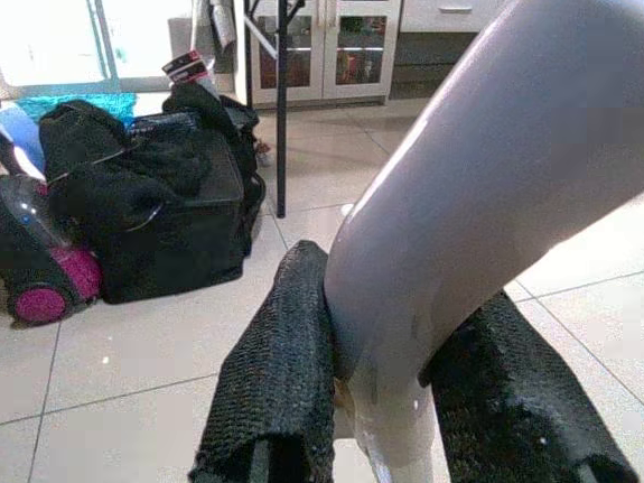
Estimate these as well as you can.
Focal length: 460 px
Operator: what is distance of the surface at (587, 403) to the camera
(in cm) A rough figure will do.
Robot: about 6cm
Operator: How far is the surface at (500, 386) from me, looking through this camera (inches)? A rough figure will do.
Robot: about 2in
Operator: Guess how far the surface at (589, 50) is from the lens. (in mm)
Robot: about 60mm
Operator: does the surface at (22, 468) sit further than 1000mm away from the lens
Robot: no
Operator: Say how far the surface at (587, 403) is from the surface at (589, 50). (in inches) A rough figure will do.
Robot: about 2in
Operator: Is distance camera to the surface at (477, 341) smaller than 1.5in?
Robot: no
